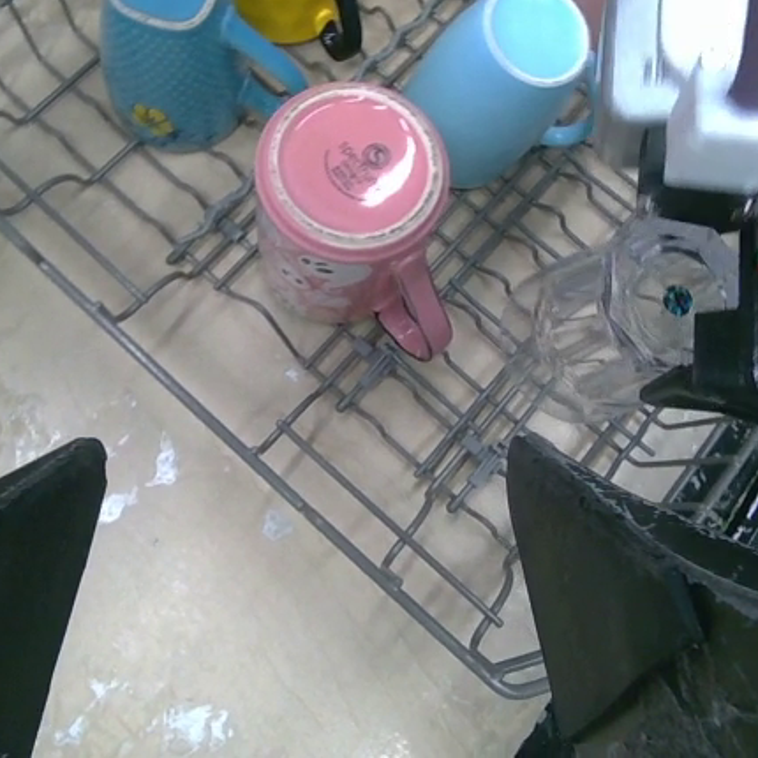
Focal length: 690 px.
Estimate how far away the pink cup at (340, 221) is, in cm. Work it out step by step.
Actual span ~ 7.9 cm
Edges: (258, 222), (438, 220)
Span in pixels = sqrt((438 - 258)**2 + (222 - 220)**2) = 180 px
Distance from the camera = focal length * actual span / span in pixels = 690 * 7.9 / 180 = 30.3 cm
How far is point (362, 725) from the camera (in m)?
0.36
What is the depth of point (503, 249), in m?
0.43
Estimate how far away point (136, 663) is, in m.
0.36
